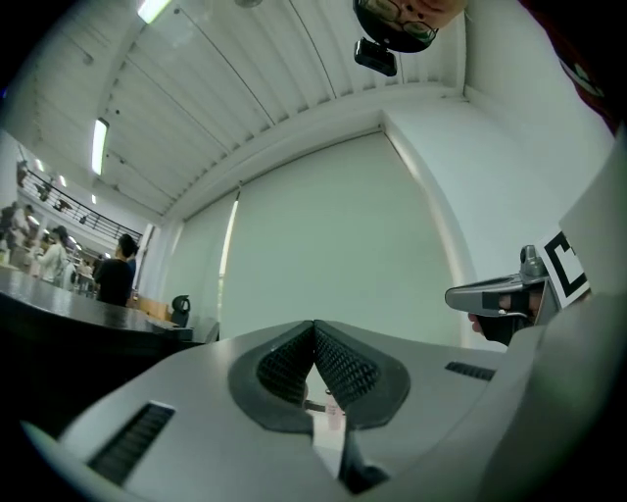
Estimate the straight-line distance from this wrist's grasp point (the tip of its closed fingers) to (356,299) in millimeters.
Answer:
766

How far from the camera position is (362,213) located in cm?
96.1

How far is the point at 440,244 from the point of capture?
0.682 meters

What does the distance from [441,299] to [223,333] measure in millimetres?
1678

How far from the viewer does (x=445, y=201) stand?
1.971 ft

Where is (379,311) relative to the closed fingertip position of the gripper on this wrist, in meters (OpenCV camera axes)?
(0.352, 0.288, 0.614)

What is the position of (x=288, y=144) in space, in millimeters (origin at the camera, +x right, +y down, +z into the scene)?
(-269, -1138, 1411)

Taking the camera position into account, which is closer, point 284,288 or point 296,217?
point 284,288

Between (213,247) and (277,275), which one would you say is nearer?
(277,275)

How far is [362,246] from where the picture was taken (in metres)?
0.886

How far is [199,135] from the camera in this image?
1.366 metres

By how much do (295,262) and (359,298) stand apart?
1.647 feet

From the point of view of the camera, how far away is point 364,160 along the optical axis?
3.665 ft

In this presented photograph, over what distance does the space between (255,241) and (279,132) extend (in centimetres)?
126.4

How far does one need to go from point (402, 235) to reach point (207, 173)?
2.741m

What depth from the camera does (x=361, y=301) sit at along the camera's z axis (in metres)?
0.784

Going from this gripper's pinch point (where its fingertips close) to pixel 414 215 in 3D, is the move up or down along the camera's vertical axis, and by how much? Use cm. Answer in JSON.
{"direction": "up", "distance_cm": 26.2}

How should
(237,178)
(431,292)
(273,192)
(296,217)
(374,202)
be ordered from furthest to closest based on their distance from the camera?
(237,178) → (273,192) → (296,217) → (374,202) → (431,292)

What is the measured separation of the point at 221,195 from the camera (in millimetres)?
1996

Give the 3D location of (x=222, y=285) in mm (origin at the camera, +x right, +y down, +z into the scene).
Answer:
(-899, 374, 1317)

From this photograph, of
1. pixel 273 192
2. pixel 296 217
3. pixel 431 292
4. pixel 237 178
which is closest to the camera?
pixel 431 292

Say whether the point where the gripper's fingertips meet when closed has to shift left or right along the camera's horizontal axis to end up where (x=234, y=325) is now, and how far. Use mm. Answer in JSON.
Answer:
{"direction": "left", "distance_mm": 690}

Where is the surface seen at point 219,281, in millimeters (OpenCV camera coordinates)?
(-967, 348, 1366)

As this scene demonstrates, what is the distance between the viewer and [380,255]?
822 millimetres

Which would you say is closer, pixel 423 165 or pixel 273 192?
pixel 423 165

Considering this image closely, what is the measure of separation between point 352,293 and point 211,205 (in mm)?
2456

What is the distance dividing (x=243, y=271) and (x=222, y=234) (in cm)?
68.0
